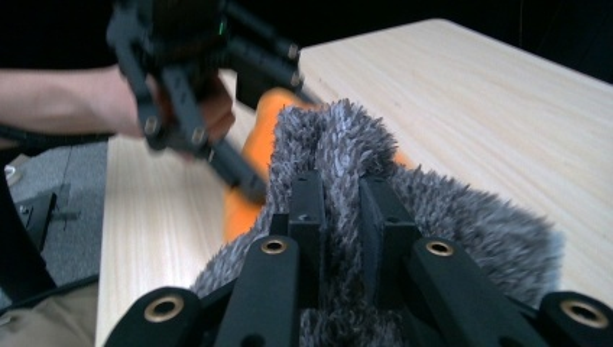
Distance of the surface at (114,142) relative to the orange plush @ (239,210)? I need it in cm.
31.0 cm
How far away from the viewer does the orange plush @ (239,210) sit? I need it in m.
0.144 m
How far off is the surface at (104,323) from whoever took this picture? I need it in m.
0.217 m
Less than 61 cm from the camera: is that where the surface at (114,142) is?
yes
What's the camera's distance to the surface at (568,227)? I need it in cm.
24.9 cm
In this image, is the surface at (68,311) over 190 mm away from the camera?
yes
